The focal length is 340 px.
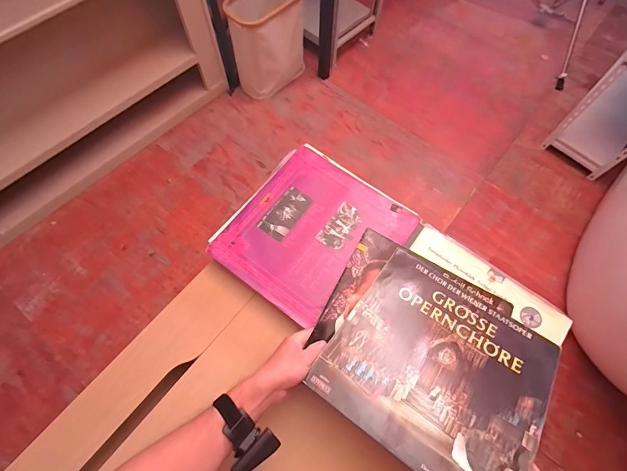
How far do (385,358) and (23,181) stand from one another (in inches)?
62.56

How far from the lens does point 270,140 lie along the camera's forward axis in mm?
1802

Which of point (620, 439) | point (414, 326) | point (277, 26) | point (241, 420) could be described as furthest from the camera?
point (277, 26)

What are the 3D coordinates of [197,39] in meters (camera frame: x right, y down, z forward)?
(-0.561, -0.946, 1.627)

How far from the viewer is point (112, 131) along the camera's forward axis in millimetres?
1578

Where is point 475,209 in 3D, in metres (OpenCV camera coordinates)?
(0.773, -0.125, 1.606)

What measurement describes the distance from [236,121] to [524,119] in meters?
1.552

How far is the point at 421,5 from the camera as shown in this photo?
2.218 meters

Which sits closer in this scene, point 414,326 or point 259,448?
point 259,448

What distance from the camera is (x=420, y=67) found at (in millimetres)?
2030

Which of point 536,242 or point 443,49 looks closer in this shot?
point 536,242

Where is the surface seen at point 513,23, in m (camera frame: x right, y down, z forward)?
(1.283, -1.357, 2.163)

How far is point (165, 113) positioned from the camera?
1.737 metres

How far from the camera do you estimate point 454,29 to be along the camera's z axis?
2.183 meters

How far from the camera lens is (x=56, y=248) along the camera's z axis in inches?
57.73

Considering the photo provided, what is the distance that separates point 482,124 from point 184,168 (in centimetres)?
159.1

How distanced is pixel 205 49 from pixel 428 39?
54.32 inches

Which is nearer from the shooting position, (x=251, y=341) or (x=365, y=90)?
(x=251, y=341)

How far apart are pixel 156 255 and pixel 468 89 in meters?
1.912

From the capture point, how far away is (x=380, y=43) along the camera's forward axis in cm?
206.6

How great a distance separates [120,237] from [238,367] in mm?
1172

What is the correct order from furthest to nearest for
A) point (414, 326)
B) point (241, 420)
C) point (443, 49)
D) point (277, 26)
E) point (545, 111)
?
point (443, 49)
point (545, 111)
point (277, 26)
point (414, 326)
point (241, 420)

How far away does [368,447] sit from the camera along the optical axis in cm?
56.0
